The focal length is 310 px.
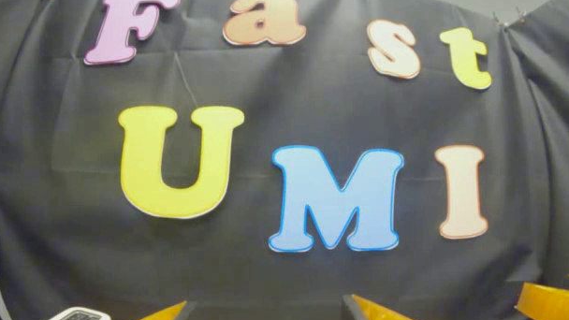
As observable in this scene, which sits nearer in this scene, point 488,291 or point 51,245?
point 51,245

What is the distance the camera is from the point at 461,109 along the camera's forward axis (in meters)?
0.835

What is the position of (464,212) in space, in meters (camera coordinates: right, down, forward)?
(0.557, 0.177, 0.788)

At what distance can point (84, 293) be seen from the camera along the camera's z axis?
2.193ft

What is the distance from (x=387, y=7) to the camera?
831 millimetres

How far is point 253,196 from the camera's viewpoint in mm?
746

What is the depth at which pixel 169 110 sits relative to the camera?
2.412ft

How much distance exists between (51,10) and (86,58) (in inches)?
14.14

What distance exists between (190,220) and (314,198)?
327mm

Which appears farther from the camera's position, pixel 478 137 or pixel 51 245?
pixel 478 137

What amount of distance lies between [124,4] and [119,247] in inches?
33.80

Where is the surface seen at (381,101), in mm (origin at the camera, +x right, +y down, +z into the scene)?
(276, -189, 805)

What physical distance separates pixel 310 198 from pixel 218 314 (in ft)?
1.470

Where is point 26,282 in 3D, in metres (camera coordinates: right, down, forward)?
(-0.858, 0.460, 0.637)

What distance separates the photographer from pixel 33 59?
2.286 feet

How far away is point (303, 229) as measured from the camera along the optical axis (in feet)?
2.478

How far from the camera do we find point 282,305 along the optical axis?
730 millimetres

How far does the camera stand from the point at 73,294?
0.663m

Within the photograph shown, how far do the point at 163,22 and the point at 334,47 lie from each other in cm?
51.4

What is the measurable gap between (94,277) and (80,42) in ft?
2.725
